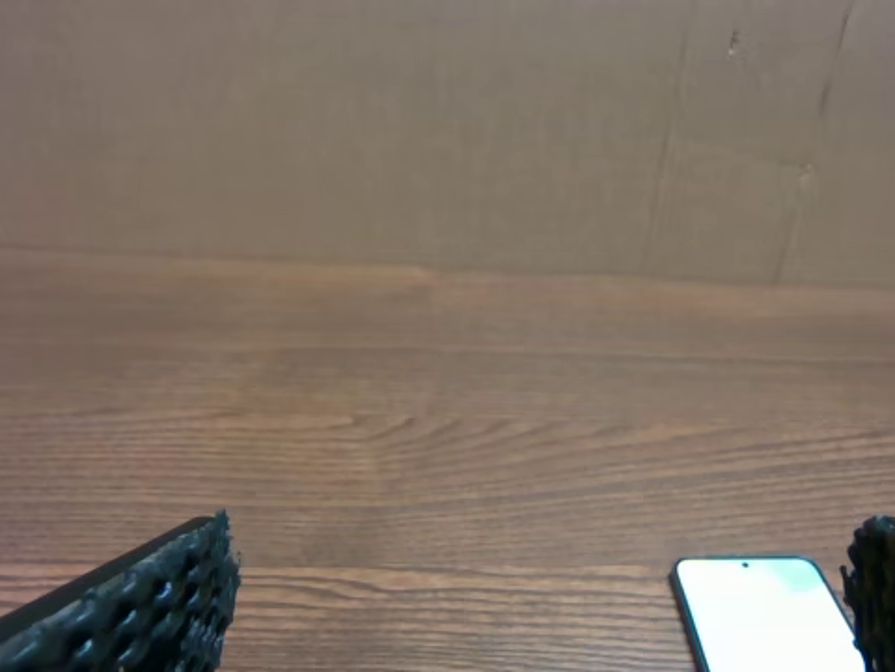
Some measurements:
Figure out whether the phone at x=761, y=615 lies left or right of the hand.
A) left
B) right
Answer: B)
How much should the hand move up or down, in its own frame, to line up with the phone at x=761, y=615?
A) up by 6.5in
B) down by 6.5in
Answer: B)
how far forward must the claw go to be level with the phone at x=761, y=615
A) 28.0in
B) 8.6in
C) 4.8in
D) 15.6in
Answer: C)
